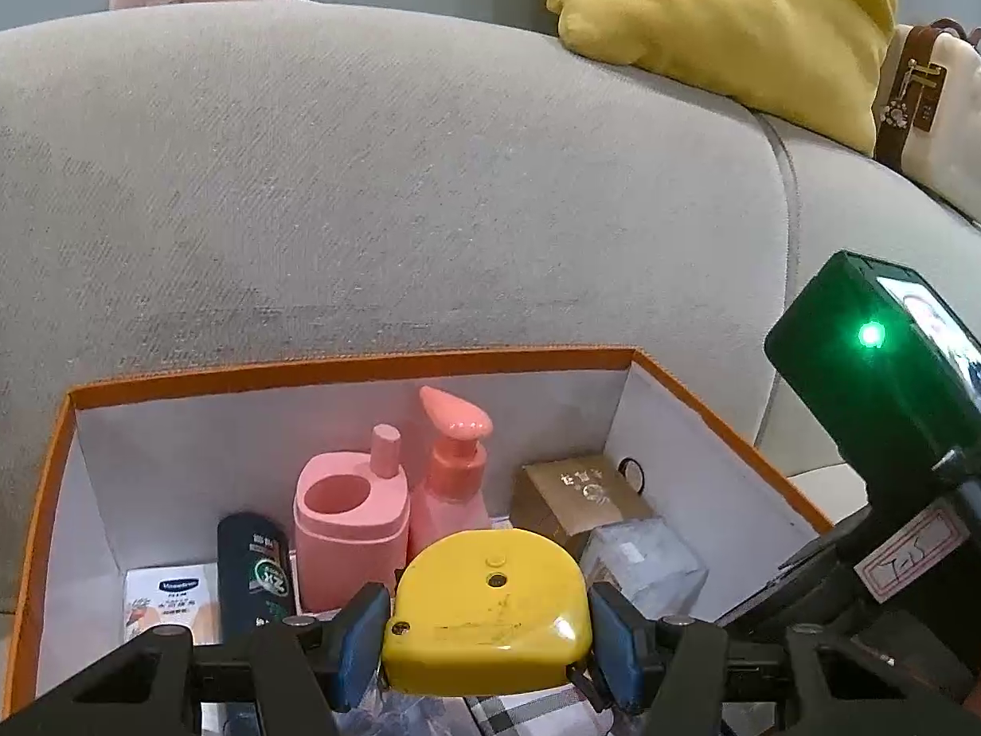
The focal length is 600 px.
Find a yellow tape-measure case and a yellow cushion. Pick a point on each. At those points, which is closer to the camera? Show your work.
Yellow tape-measure case: pixel (486, 620), depth ≈ 12.3 cm
Yellow cushion: pixel (721, 9), depth ≈ 28.7 cm
Depths: 12.3 < 28.7
Closer to the camera: yellow tape-measure case
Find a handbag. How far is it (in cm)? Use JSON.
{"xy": [946, 121], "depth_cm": 44.9}
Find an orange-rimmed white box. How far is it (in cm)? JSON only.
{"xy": [51, 480], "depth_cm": 16.2}
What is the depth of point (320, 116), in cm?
22.3
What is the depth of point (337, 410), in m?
0.255
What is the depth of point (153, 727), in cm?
6.1
